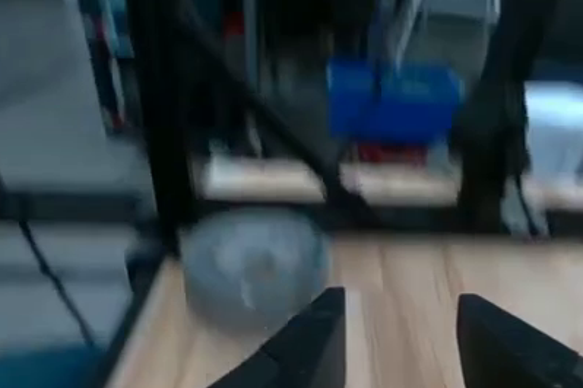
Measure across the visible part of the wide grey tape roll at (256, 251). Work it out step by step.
Actual size ≈ 12.4 cm
Edges: (184, 270), (328, 270)
Size in pixels = 328 - 184 = 144 px
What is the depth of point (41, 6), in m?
5.10
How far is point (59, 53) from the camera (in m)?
3.73
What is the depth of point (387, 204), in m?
0.59
